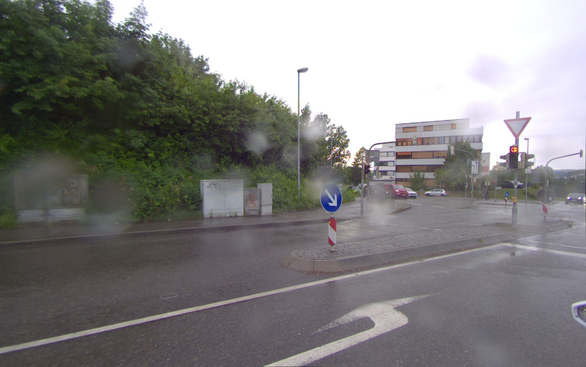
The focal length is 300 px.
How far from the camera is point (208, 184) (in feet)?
41.4

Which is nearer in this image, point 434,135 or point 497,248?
point 497,248

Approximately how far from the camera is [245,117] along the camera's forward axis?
15994 millimetres

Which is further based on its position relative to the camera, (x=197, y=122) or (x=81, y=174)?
(x=197, y=122)

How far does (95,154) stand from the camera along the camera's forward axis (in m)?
11.5

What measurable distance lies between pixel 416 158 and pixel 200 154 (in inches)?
2654

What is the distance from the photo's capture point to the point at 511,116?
37.2ft

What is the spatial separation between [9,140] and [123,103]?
4.03 m

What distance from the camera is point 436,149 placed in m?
71.4

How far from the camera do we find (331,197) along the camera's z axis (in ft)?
19.9

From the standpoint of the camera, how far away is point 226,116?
613 inches

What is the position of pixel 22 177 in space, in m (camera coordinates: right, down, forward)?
(-8.67, -0.24, 9.56)

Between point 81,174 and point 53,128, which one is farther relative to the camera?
point 53,128

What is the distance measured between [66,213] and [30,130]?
157 inches

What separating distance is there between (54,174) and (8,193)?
139 cm

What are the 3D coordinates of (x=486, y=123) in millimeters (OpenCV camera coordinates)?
(7430, -2329, 11640)

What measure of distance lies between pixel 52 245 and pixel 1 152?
241 inches

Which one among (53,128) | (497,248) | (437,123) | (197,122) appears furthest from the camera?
(437,123)

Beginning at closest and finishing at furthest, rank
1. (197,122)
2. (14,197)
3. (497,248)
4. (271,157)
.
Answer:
(497,248)
(14,197)
(197,122)
(271,157)

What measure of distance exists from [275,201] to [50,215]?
9113mm

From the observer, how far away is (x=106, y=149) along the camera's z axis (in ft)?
41.9

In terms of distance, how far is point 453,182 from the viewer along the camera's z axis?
59212mm

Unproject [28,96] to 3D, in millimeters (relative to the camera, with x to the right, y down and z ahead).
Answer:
(-9773, -3151, 11017)
